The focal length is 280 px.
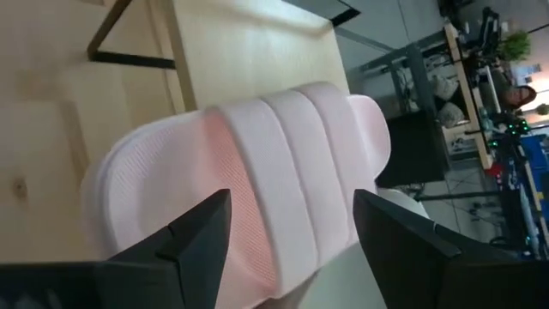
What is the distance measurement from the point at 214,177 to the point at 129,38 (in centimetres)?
24.6

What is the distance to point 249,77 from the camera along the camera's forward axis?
7.61 inches

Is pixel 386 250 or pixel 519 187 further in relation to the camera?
pixel 519 187

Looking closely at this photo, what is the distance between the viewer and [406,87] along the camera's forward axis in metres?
2.816

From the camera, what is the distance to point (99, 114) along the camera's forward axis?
25.5cm

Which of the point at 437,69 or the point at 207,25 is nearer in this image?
the point at 207,25

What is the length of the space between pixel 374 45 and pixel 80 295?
11.686ft

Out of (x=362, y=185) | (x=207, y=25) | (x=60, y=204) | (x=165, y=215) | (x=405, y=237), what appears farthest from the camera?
(x=60, y=204)

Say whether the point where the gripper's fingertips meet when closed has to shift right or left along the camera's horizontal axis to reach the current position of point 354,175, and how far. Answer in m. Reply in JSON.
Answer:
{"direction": "right", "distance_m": 0.032}

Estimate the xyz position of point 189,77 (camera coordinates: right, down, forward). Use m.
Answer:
(-0.048, -0.043, 0.159)

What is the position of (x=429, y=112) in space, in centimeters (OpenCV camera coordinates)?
(126.3, -33.2, 225.5)

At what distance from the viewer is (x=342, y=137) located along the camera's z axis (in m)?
0.146

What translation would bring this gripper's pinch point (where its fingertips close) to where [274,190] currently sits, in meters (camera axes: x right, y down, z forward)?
(-0.010, -0.003, 0.009)

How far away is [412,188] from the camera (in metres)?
2.907

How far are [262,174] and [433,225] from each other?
0.208 ft

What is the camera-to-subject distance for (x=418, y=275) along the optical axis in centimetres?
6.9

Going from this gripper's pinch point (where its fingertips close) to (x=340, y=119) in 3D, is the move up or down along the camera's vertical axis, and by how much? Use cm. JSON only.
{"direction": "up", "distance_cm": 3.6}

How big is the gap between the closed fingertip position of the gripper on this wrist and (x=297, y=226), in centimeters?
1.9

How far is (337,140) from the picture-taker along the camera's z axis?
0.471 feet

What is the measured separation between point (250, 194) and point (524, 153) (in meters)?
3.187

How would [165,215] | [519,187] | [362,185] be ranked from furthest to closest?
[519,187]
[362,185]
[165,215]

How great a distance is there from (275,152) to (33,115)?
218 millimetres

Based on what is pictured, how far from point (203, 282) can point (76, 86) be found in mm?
250

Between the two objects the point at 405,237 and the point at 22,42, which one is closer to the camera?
the point at 405,237

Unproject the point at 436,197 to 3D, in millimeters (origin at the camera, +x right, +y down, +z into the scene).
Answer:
(1683, 464, 2876)

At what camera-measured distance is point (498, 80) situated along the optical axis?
245.4 centimetres

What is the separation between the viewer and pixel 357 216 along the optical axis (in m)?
0.104
